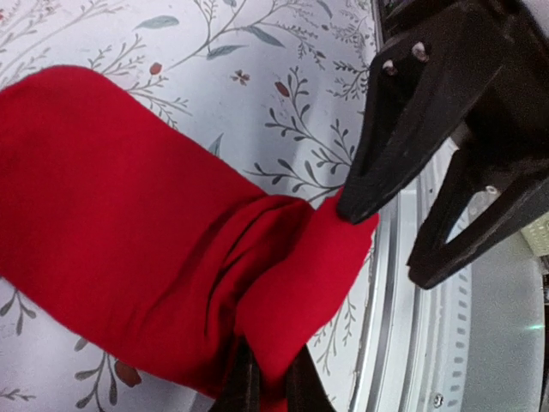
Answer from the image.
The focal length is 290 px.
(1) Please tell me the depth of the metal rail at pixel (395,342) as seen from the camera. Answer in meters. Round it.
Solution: 0.14
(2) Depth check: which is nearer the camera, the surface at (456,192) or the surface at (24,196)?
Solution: surface at (24,196)
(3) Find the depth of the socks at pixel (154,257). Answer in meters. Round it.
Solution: 0.09
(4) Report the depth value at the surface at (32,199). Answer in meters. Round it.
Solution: 0.07
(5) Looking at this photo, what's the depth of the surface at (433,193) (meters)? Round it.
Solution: 0.21
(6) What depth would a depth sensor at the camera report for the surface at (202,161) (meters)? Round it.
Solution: 0.11
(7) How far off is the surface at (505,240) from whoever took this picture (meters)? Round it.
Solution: 0.29
